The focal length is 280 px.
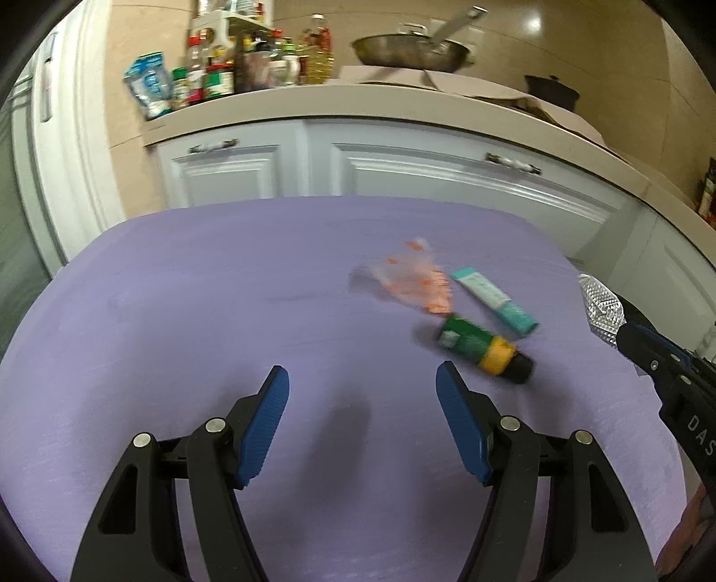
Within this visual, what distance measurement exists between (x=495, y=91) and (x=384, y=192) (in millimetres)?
326

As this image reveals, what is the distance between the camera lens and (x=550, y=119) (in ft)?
1.179

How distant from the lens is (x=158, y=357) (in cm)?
15.8

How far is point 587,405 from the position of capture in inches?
5.44

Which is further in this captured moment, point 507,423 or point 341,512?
point 341,512

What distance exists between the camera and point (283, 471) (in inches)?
4.54

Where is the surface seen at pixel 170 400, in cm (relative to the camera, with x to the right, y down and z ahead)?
(-12.3, 6.3, 13.6)

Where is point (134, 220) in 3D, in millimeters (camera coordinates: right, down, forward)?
(-400, -141, 342)

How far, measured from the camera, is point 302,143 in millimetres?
441

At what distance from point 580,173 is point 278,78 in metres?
0.695

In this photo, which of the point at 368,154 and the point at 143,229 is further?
the point at 368,154

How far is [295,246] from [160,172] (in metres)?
0.534

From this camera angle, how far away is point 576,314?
0.211m

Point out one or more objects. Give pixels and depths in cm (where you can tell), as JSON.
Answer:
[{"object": "green bottle", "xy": [483, 347], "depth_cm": 15.7}, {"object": "purple cloth", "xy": [178, 313], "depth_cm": 19.2}, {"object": "teal tube", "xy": [492, 300], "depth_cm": 20.5}, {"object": "clear orange-dotted wrapper", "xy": [413, 281]}]

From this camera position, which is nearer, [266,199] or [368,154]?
[266,199]

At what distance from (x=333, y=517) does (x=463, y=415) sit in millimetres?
81

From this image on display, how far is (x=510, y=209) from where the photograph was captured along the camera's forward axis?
0.480 m

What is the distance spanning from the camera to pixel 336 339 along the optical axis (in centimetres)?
18.3
